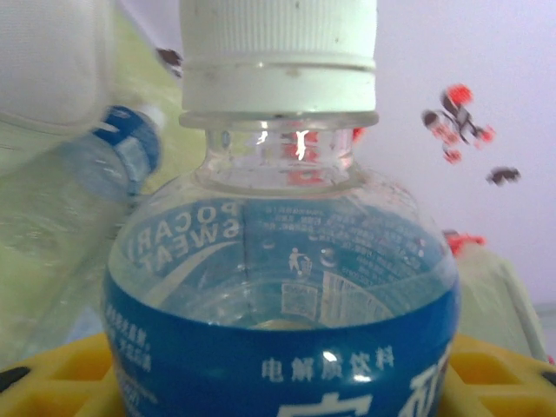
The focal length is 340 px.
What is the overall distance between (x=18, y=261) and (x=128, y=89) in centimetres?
20.2

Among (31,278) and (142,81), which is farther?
(142,81)

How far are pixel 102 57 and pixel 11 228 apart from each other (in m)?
0.13

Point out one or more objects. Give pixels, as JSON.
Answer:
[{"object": "Pocari Sweat bottle", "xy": [282, 287]}]

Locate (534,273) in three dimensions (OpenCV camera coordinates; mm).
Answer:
(498, 126, 655)

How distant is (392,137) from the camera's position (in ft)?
1.59

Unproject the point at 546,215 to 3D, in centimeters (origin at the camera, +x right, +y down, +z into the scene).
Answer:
(43.8, 1.1, 55.0)

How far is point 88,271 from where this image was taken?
0.855ft

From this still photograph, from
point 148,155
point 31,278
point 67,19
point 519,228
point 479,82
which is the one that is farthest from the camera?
point 519,228

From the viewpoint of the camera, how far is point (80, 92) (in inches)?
7.44

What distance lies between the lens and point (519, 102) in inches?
16.83

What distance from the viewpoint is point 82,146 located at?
0.23 metres

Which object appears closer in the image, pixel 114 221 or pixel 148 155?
pixel 114 221

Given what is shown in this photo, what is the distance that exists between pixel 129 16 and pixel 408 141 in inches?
15.41

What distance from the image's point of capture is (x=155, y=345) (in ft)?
0.17

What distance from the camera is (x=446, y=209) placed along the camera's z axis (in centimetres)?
57.0

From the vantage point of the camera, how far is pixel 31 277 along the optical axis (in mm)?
227
